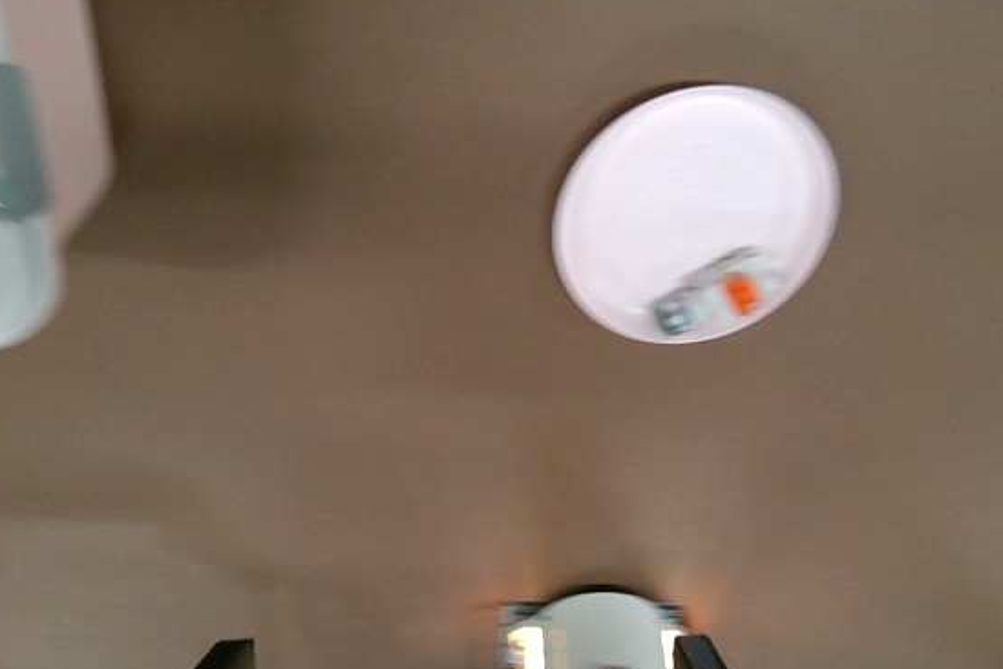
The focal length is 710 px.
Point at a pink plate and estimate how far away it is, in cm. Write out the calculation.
Pixel: (700, 180)
Edges: (554, 213), (837, 213)
Size in the image = 837 − 554 = 283 px
Real size ≈ 19.6 cm
Depth = focal length × real size / size in the image = 710 × 19.6 / 283 = 49.2 cm
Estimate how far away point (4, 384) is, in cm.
56.3
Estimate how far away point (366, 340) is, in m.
0.544
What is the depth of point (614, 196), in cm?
47.4
